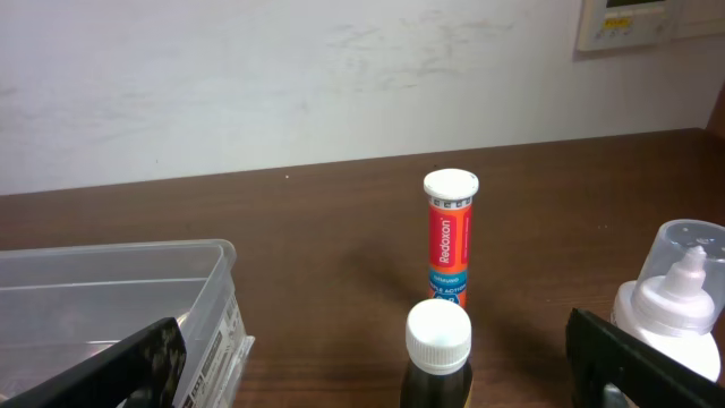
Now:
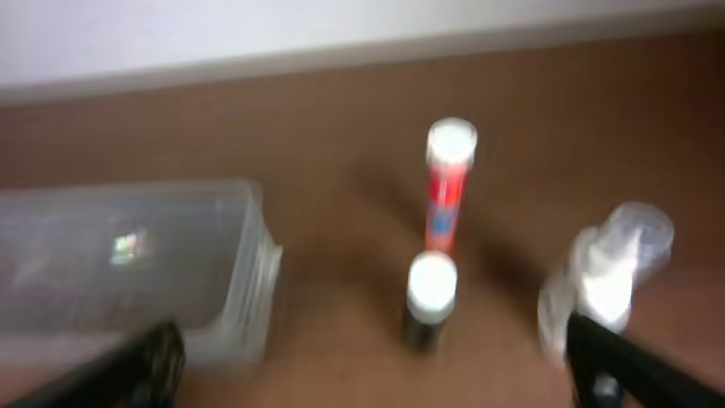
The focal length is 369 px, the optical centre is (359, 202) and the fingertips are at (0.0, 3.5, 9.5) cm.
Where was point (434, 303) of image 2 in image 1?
[444, 343]
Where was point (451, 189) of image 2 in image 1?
[456, 229]
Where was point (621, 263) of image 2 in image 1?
[688, 303]
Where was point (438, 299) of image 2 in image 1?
[450, 338]
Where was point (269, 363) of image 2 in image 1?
out of view
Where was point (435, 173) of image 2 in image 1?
[435, 213]
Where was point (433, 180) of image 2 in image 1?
[433, 221]
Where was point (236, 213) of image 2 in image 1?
[202, 273]
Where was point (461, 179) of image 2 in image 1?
[466, 217]
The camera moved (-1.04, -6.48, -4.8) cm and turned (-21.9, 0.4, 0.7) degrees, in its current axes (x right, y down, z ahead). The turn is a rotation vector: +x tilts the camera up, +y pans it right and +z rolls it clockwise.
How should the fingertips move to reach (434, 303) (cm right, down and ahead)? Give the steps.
In image 1: (444, 343)
Lens distortion: small
Corrected for the turn = (444, 343) rotated by (21.9, -0.4, -0.7) degrees = (437, 195)
Parallax in y = 195 − 303 = -108 px
Pixels from centre = 195 − 202 = -7 px
Depth = (focal length × move down − pixels from centre × move ahead) / parallax = (369 × (-6.48) − (-7) × (-4.8)) / (-108) = (-2391.12 − 33.6) / (-108) = -2424.72 / (-108) = 22.5 cm
Right of the camera = (x − centre x) × depth / focal length = (434 − 359) × 22.5 / 369 = 4.6 cm
Down from the camera = (y − centre y) × depth / focal length = (303 − 202) × 22.5 / 369 = 6.2 cm
From the fingertips = (right, down, depth) − fingertips = (4.6, 6.2, 22.5) − (0.0, 3.5, 9.5) = (4.6, 2.7, 13.0) cm
Between the fingers? no
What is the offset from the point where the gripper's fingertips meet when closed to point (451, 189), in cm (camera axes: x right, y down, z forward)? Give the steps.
In image 1: (456, 229)
Lens distortion: small
Corrected for the turn = (456, 229) rotated by (21.9, -0.4, -0.7) degrees = (457, 83)
Parallax in y = 83 − 189 = -106 px
Pixels from centre = 83 − 202 = -119 px
Depth = (focal length × move down − pixels from centre × move ahead) / parallax = (369 × (-6.48) − (-119) × (-4.8)) / (-106) = (-2391.12 − 571.2) / (-106) = -2962.32 / (-106) = 27.9 cm
Right of the camera = (x − centre x) × depth / focal length = (451 − 359) × 27.9 / 369 = 7.0 cm
Down from the camera = (y − centre y) × depth / focal length = (189 − 202) × 27.9 / 369 = -1.0 cm
From the fingertips = (right, down, depth) − fingertips = (7.0, -1.0, 27.9) − (0.0, 3.5, 9.5) = (7.0, -4.5, 18.4) cm
Between the fingers? no
